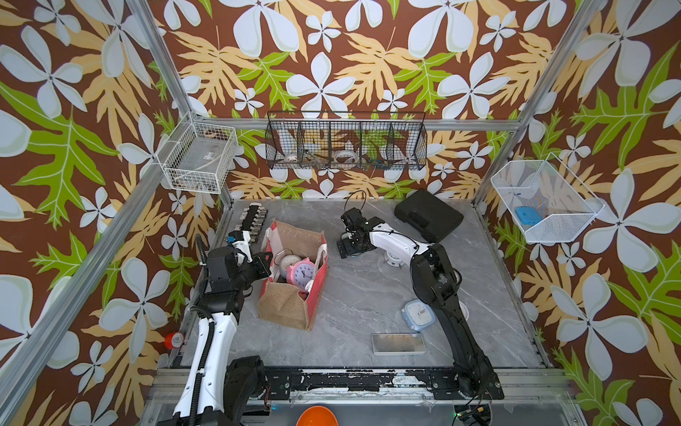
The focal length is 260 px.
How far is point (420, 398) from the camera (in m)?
0.747
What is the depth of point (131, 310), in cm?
69.3
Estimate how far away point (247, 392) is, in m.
0.604
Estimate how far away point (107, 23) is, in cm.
61.4
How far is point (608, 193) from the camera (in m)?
0.639
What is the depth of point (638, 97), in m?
0.580
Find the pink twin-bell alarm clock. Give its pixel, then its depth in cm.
(298, 274), 84.6 cm
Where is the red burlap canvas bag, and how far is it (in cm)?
(280, 301), 76.0 cm
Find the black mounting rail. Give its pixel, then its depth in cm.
(297, 384), 76.4 cm
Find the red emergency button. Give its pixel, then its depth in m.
(170, 341), 0.820 m
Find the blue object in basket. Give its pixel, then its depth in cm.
(527, 215), 81.8 cm
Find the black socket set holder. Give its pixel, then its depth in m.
(252, 220), 1.135 m
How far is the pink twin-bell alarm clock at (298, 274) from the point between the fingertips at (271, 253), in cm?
11.6
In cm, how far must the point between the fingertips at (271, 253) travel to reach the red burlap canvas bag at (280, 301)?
14.6
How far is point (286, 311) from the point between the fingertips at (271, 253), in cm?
17.6
